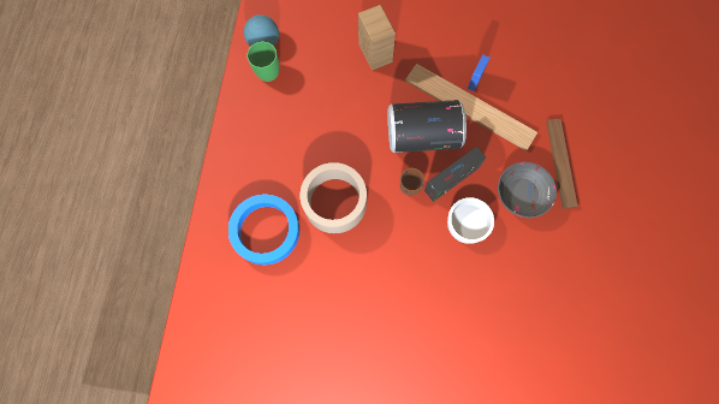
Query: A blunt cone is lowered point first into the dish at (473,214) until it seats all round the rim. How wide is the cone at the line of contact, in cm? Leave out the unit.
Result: 5.9
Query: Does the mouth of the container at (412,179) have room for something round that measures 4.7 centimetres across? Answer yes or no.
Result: no
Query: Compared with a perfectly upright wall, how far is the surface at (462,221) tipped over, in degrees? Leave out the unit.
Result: 90
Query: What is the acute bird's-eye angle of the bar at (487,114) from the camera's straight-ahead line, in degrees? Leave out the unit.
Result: 55
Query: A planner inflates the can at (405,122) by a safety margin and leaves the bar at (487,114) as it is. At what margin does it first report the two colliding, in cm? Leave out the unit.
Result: 1.5
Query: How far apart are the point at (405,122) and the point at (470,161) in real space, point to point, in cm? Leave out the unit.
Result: 11.2
